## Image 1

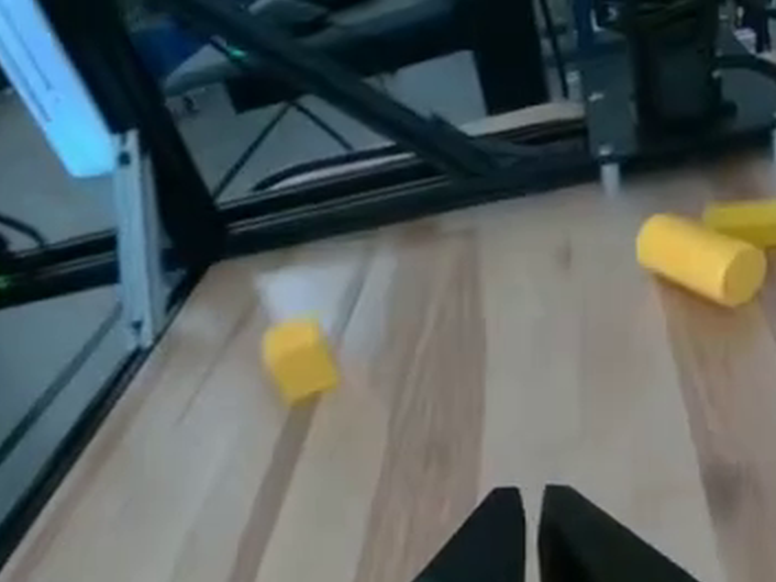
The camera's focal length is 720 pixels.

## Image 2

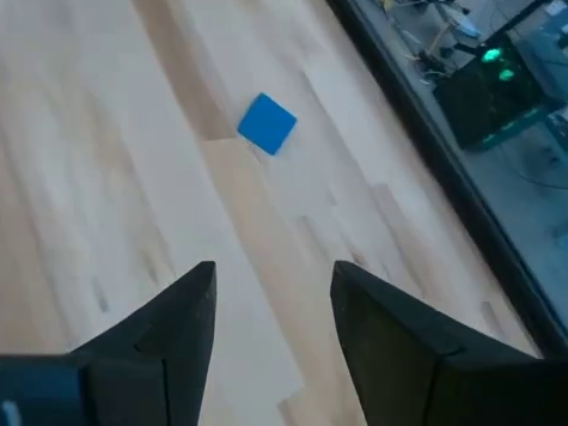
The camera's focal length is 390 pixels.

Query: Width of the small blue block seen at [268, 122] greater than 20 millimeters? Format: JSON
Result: {"value": true}
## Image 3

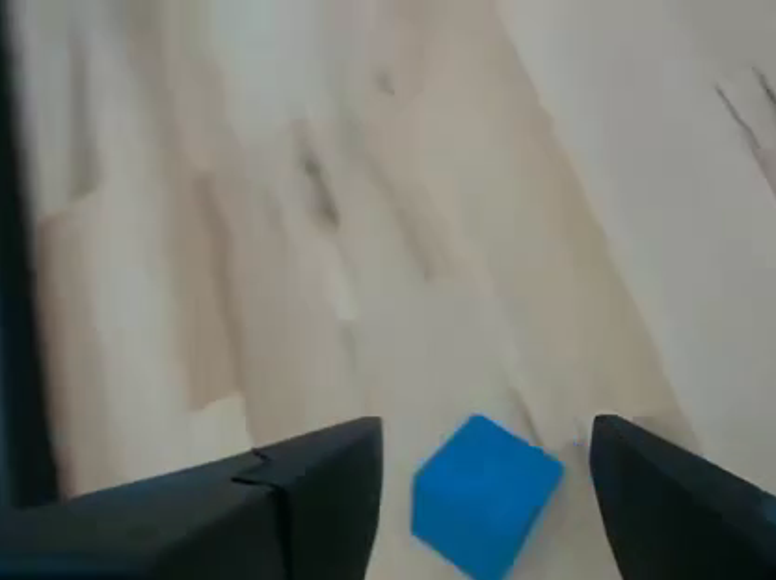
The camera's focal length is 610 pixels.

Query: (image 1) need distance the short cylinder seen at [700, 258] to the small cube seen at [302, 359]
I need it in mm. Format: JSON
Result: {"value_mm": 206}
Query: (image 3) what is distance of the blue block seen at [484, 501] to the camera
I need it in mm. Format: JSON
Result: {"value_mm": 157}
